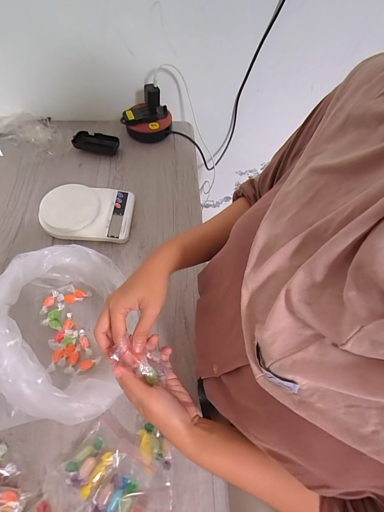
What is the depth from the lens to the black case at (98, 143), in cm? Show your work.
Edge pixels: (72, 138), (118, 148)
Physical size across the view ≈ 11.6 cm
Apparent size = √((118 - 72)² + (148 - 138)²) = 47 px
Focal length ≈ 270 px
Depth = focal length · physical size / apparent size = 270 · 11.6 / 47 = 66.6 cm
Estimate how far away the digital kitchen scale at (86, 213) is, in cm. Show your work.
Edge pixels: (38, 207), (132, 221)
Physical size across the view ≈ 19.5 cm
Apparent size = √((132 - 38)² + (221 - 207)²) = 95 px
Depth = focal length · physical size / apparent size = 270 · 19.5 / 95 = 55.4 cm
